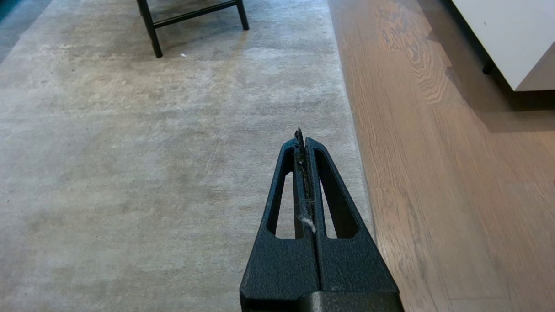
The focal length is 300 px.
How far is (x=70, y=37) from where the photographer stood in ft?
4.525

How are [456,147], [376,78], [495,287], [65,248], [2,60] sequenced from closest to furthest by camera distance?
[495,287]
[65,248]
[456,147]
[376,78]
[2,60]

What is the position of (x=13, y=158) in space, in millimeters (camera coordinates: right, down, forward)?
(-878, 9, 976)

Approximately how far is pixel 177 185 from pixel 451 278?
77.1 cm

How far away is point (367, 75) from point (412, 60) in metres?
0.209

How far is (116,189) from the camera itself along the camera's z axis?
89.2cm

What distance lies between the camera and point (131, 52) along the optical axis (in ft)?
4.216

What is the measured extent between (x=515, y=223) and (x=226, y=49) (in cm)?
116.1

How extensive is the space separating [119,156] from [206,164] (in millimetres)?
295

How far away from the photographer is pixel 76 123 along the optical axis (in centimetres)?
105.5

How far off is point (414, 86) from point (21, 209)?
134.3 cm

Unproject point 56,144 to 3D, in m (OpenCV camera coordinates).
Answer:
(-0.755, -0.039, 1.004)

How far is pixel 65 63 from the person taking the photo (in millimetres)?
1261

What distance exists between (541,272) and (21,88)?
1.813 m

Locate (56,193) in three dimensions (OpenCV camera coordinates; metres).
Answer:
(-0.674, 0.116, 0.891)

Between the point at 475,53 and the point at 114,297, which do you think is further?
the point at 475,53

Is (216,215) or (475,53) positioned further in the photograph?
(475,53)

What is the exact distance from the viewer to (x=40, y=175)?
3.061 feet

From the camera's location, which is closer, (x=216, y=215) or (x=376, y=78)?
(x=216, y=215)

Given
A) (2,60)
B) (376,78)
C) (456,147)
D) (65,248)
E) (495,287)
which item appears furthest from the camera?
(2,60)

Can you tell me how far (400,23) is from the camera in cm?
132.0

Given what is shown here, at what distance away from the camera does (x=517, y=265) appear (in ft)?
2.319

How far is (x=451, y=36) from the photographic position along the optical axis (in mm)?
1253
